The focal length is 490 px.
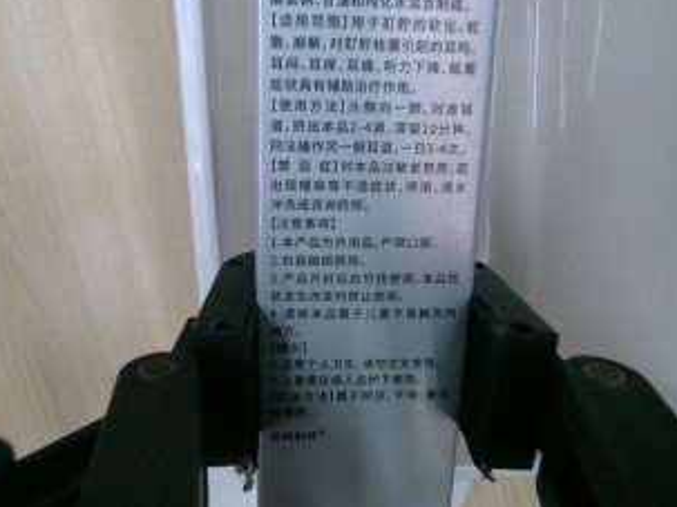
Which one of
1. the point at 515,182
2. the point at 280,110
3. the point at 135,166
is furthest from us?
the point at 515,182

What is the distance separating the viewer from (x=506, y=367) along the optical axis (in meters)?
0.076

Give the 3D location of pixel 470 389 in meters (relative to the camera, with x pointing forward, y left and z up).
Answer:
(0.084, -0.022, -0.023)

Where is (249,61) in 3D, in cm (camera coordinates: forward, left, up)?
(24.3, 4.6, 9.8)

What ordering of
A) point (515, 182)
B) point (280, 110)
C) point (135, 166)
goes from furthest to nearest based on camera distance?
point (515, 182) > point (135, 166) > point (280, 110)

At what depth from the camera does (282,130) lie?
75 mm

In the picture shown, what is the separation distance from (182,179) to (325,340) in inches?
7.71

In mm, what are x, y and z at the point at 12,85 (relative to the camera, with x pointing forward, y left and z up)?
(233, 166, 85)

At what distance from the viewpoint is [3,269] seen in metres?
0.249

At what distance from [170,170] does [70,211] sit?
58 mm

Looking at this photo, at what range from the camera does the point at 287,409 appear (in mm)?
85

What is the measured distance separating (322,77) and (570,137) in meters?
0.238

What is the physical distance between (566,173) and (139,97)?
0.234 meters

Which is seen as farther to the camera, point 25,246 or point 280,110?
point 25,246

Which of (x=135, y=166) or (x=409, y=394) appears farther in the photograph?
(x=135, y=166)

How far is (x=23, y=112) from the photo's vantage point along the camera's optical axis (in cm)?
23.6

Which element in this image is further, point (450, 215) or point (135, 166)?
point (135, 166)

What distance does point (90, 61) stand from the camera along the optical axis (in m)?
0.235

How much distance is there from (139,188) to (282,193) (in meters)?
0.200

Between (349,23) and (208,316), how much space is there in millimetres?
50

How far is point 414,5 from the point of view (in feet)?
0.243

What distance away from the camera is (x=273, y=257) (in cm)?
8.0

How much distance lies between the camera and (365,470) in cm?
8.8
